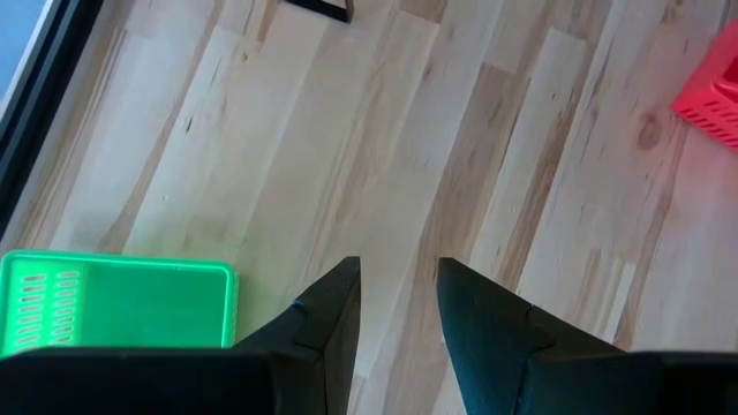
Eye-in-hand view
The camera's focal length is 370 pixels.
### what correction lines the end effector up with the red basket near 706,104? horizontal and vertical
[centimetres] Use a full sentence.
The alignment correction needed for the red basket near 706,104 in the gripper frame is 24.2 centimeters to the right and 3.6 centimeters up.

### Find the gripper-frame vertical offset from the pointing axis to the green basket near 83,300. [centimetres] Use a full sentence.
Looking through the wrist camera, the vertical separation between the gripper's forward line and the green basket near 83,300 is 11.3 centimeters down.

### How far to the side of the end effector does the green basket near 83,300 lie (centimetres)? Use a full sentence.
The left-right offset of the green basket near 83,300 with respect to the end effector is 24.1 centimeters to the left.

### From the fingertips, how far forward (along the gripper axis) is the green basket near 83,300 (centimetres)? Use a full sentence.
The fingertips would draw even with the green basket near 83,300 after a forward move of 15.6 centimeters.

